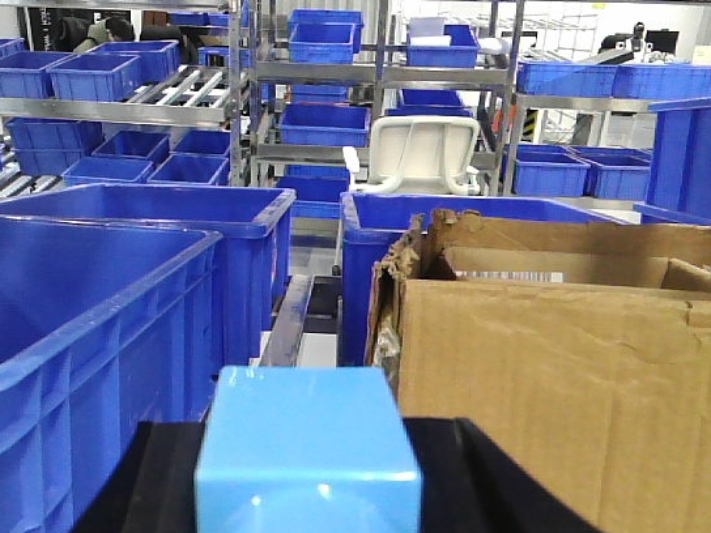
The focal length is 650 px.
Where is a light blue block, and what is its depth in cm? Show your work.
Position in the image: (303, 433)
Edges: (195, 496), (420, 496)
Apparent span = 420 - 195 = 225 px
True span ~ 2.9 cm
Depth = focal length * true span / apparent span = 650 * 2.9 / 225 = 8.4 cm
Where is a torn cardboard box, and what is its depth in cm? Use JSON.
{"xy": [562, 354], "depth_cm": 32.3}
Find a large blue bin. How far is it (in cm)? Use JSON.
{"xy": [28, 354], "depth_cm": 26.6}
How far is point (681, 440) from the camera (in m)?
0.320
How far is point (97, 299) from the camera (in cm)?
64.1
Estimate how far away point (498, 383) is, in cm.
33.1
